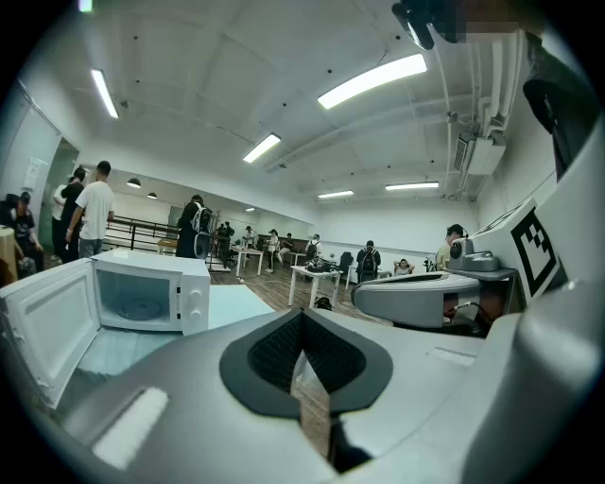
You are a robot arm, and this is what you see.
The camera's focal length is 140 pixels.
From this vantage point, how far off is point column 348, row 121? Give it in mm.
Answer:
2123 millimeters
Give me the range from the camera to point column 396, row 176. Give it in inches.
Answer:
128.0 inches
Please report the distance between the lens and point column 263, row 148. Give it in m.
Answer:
2.281 meters
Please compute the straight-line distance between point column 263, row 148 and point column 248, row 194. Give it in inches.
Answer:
79.4 inches
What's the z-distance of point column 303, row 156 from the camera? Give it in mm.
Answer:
3311 millimeters
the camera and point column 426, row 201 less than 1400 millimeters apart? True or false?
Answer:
false
